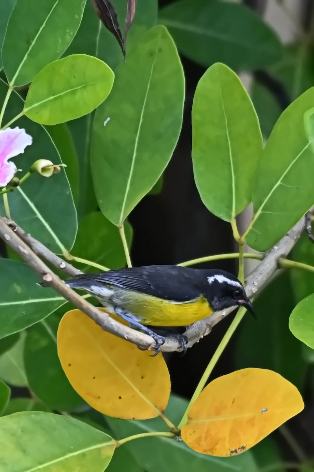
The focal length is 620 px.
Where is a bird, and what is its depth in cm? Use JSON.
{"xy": [164, 295], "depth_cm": 35.9}
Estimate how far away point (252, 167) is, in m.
0.340
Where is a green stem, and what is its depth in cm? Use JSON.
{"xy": [213, 361], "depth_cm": 32.9}
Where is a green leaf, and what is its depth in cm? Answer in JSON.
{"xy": [137, 125], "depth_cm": 34.1}
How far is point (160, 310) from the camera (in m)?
0.359
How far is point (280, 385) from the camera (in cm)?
30.3
